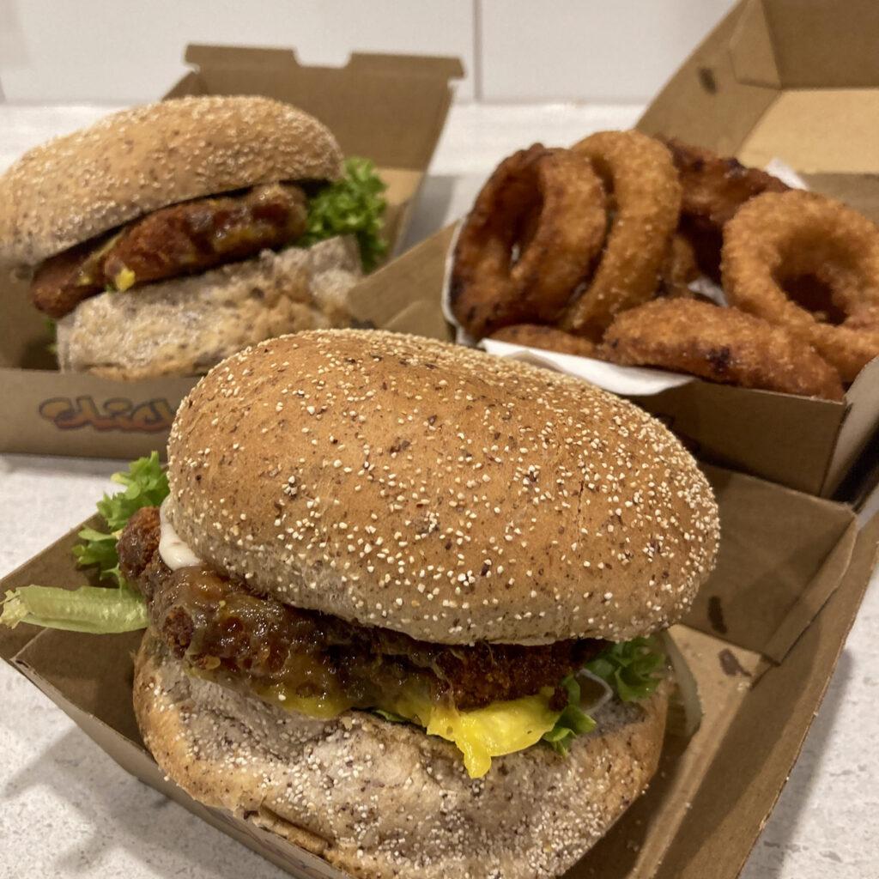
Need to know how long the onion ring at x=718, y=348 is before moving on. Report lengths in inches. About 2.6 inches.
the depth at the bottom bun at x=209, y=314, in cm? About 41.8 centimeters.
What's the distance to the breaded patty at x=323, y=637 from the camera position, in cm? About 29.4 centimeters.
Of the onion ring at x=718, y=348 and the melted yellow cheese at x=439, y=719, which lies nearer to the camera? The melted yellow cheese.
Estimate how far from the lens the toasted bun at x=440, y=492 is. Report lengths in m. About 0.280 meters.
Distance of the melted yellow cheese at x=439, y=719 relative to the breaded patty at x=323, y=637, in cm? About 3.2 centimeters.
